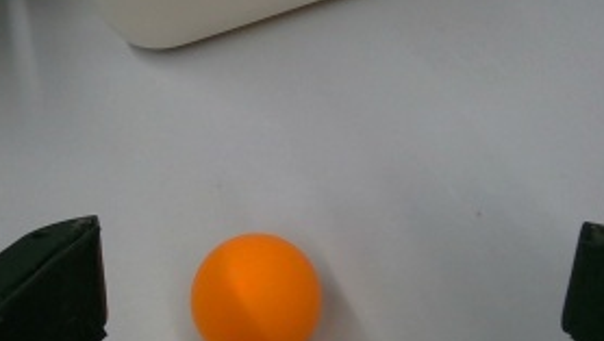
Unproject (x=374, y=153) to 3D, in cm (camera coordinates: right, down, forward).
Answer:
(3.1, -0.7, 20.6)

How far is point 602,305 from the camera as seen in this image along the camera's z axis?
0.077m

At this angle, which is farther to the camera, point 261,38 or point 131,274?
point 261,38

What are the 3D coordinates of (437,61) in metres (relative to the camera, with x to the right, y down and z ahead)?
(0.067, -0.054, 0.241)

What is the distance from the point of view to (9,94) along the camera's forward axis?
0.788ft

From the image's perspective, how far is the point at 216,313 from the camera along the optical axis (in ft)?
0.435

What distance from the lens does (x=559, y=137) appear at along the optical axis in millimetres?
207

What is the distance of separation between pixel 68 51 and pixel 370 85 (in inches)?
6.54

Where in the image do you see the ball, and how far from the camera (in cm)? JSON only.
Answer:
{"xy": [257, 298], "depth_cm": 13.1}

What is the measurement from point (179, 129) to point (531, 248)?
6.15 inches

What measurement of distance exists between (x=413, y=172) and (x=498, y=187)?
34mm

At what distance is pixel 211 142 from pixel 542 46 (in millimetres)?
171

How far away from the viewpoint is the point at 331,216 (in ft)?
0.615

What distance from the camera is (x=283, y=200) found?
0.632ft

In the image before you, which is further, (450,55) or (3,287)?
(450,55)

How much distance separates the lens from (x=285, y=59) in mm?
247

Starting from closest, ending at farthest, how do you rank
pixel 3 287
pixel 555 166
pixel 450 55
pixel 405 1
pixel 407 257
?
1. pixel 3 287
2. pixel 407 257
3. pixel 555 166
4. pixel 450 55
5. pixel 405 1

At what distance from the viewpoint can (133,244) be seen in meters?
0.183
